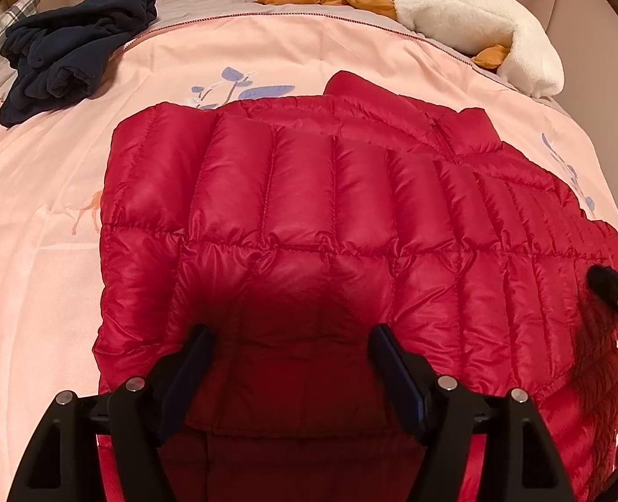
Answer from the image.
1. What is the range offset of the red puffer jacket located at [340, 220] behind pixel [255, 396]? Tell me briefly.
by 0.031 metres
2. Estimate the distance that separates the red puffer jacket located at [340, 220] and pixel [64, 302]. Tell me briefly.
Around 0.170 metres, point to point.
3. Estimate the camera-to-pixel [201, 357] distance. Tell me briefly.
That's 0.084 metres.
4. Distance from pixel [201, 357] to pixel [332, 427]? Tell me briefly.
Around 0.055 metres, point to point.
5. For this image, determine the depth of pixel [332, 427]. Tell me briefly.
The camera is 0.086 metres from pixel [332, 427].
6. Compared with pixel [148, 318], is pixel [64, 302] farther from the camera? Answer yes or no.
Yes.
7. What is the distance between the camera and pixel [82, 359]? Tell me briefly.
Maybe 0.101 metres.
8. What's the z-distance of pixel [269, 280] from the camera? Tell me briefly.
Somewhere near 0.103 metres.
